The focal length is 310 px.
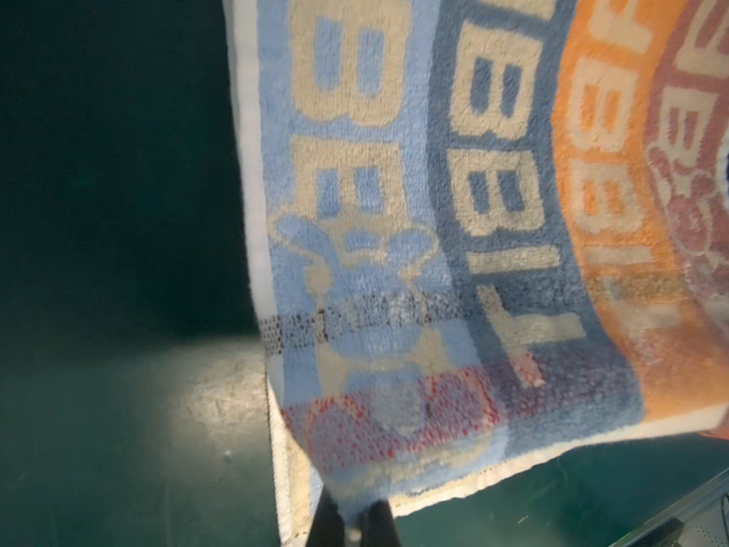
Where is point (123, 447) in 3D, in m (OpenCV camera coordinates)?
(-0.091, 0.061, 0.109)

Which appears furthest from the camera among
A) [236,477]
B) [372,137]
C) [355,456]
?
[236,477]

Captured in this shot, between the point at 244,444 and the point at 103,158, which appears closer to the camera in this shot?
the point at 103,158

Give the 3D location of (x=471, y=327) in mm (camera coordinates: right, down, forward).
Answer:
(40, 19, 118)

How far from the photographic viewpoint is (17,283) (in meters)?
0.085

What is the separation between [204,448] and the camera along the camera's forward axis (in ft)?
0.402

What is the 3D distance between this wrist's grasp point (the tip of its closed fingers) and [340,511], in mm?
21

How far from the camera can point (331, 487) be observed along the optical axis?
7.6 cm

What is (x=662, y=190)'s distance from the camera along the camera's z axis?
15.7 cm

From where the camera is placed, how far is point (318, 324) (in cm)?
10.6

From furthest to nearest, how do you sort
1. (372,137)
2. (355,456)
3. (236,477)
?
(236,477)
(372,137)
(355,456)

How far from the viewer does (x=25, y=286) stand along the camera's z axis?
0.086 m

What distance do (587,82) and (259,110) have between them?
0.449ft

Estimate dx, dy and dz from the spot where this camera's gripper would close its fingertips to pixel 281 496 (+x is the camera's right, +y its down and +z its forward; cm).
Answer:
(-3.6, 4.8, 5.2)

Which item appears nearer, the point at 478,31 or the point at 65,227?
the point at 65,227

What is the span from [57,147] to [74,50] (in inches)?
0.94

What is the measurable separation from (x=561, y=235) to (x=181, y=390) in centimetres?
16.8

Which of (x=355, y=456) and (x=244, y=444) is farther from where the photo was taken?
(x=244, y=444)

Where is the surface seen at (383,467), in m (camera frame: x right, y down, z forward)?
(0.005, 0.049, 0.082)

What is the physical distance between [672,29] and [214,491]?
0.280 meters

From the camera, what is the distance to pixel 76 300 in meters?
0.092

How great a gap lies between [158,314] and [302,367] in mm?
53

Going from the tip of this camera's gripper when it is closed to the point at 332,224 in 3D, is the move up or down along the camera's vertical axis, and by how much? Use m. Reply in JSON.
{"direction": "up", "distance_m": 0.070}

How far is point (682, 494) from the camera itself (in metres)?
0.405

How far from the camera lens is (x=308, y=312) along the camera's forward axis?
107 millimetres

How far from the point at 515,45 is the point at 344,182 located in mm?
82

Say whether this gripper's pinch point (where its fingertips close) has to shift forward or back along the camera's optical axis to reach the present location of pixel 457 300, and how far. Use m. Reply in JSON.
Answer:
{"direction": "forward", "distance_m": 0.029}
